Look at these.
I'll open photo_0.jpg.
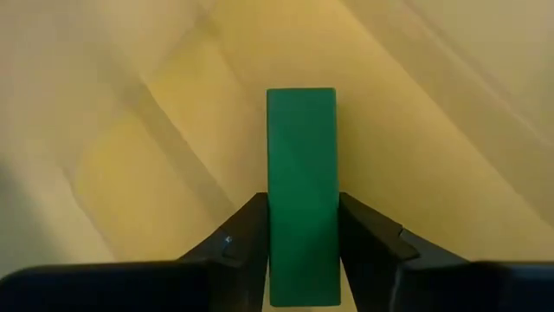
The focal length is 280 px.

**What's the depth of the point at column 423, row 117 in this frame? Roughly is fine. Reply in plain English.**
Along the camera's viewing axis, the point at column 423, row 117 is 104 millimeters out.

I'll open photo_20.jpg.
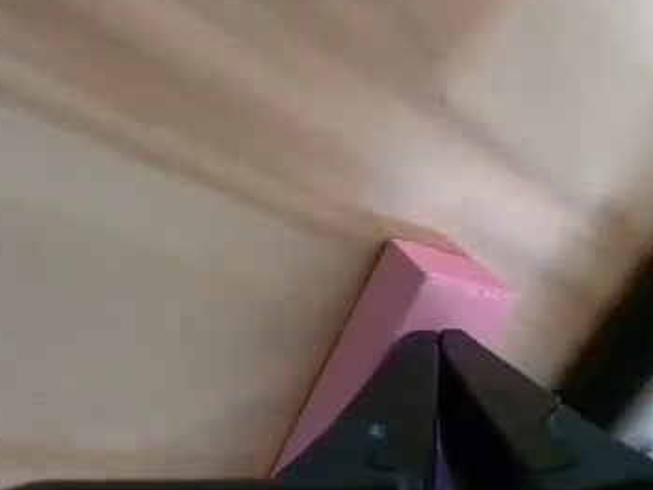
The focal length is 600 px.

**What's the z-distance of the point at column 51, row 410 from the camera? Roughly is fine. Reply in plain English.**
The point at column 51, row 410 lies at roughly 102 millimeters from the camera.

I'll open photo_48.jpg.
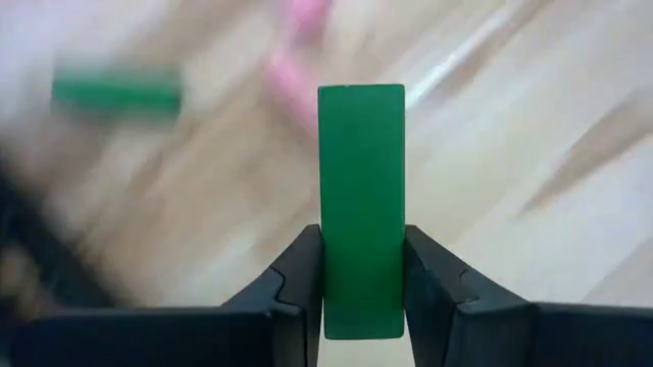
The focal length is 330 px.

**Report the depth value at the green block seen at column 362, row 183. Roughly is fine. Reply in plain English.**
In this image, the depth of the green block seen at column 362, row 183 is roughly 87 millimeters.

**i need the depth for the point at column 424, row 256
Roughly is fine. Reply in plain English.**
From where the picture was taken, the point at column 424, row 256 is about 81 millimeters away.

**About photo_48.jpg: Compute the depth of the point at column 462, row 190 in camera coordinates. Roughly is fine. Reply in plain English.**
From where the picture was taken, the point at column 462, row 190 is about 225 millimeters away.

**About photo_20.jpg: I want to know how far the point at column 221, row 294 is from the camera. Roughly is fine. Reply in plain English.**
The distance between the camera and the point at column 221, row 294 comes out to 105 millimeters.

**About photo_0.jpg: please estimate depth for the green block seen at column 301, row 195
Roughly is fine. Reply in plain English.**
The green block seen at column 301, row 195 lies at roughly 95 millimeters from the camera.

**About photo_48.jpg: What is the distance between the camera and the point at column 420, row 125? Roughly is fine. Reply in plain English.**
The point at column 420, row 125 appears at a camera distance of 223 millimeters.

